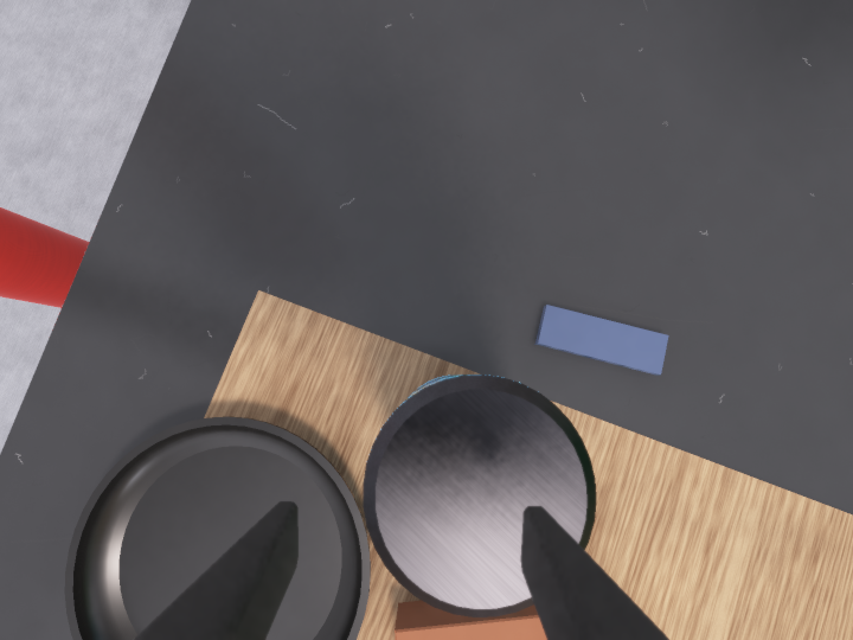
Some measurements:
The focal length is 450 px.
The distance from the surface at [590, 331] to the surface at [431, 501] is 16 centimeters.
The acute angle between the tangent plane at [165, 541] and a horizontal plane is 0°.
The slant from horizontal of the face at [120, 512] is 30°.
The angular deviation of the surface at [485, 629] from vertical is 89°.
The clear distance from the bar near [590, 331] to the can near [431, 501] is 3 centimeters.
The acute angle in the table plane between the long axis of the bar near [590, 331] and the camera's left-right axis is 15°.
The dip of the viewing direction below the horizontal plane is 83°.
